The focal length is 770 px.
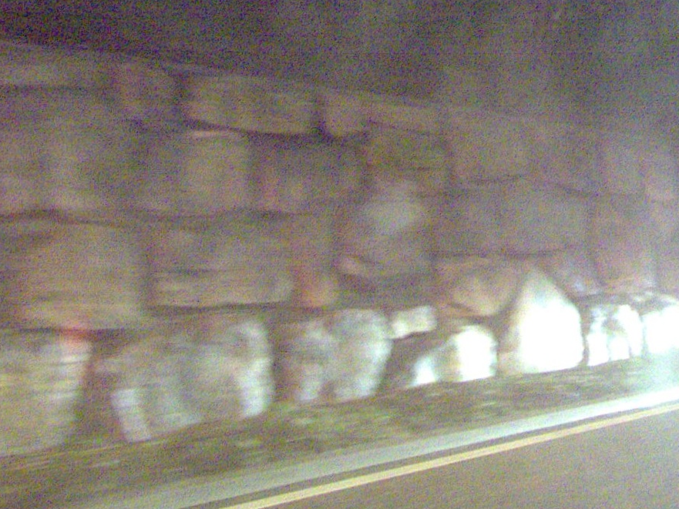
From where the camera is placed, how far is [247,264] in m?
5.83

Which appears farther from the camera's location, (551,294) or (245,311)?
(551,294)

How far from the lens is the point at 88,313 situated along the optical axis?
17.1 feet

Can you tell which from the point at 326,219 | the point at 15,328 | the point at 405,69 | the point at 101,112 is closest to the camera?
the point at 15,328

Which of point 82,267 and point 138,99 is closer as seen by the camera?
point 82,267

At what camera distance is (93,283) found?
525 centimetres

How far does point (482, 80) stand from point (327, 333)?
7.67 m

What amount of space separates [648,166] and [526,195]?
7.26ft

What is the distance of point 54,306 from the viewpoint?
202 inches

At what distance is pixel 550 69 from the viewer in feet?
44.2

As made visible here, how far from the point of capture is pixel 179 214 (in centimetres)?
567

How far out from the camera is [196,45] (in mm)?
9553

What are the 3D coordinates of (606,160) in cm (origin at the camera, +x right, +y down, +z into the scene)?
(299, -101, 821)

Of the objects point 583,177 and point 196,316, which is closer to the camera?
point 196,316

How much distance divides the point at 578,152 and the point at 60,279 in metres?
5.24

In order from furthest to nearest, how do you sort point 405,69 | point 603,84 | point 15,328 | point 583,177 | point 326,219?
point 603,84 → point 405,69 → point 583,177 → point 326,219 → point 15,328

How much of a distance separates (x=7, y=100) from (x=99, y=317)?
1.44 meters

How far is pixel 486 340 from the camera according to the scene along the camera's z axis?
6995 millimetres

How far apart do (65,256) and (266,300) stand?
55.8 inches

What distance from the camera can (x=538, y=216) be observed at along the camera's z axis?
7.47 meters

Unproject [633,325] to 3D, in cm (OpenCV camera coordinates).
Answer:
(324, 76, 812)

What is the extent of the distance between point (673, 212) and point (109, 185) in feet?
21.7

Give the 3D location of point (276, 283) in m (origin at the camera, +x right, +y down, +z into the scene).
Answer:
(-0.46, 0.21, 5.89)
